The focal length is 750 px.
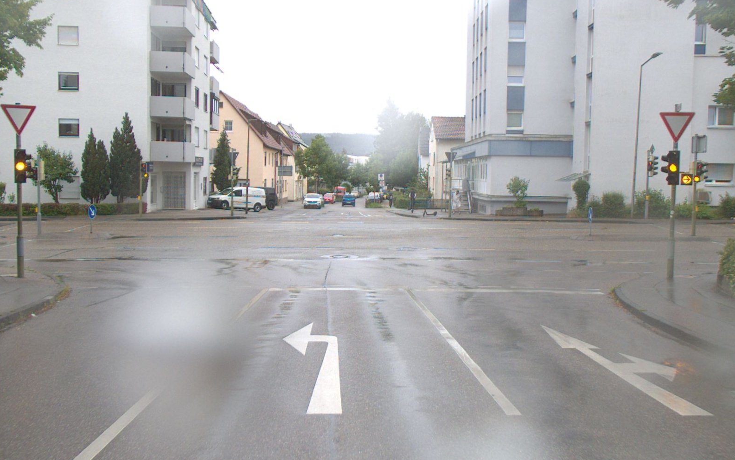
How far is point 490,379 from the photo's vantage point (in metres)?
7.07

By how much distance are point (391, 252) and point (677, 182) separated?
25526mm

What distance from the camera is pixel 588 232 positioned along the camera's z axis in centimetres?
3257

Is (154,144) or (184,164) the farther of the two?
(184,164)

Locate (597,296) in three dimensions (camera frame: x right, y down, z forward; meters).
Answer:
(4.38, 1.21, 14.32)

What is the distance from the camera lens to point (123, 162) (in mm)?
45692

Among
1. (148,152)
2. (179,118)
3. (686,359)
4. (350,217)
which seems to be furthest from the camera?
(179,118)

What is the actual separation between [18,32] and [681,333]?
15.6m

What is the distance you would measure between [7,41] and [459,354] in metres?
12.6

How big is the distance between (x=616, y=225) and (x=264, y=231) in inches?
681

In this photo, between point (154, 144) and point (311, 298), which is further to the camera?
point (154, 144)

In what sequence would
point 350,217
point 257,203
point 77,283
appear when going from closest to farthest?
point 77,283, point 350,217, point 257,203

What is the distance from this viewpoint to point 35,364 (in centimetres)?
783

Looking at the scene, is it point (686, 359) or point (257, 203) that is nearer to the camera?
point (686, 359)

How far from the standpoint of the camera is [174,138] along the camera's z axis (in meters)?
51.8

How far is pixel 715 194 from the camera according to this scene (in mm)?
44952

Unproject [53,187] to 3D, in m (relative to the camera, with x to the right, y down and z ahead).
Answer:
(-18.75, -2.44, 44.56)

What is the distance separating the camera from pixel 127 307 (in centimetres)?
1275

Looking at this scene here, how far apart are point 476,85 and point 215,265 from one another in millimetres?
38749

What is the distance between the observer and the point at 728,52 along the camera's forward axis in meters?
14.8

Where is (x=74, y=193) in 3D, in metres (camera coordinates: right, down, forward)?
(-18.51, -2.17, 47.29)

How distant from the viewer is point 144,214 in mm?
44511

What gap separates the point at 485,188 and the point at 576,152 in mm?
7394
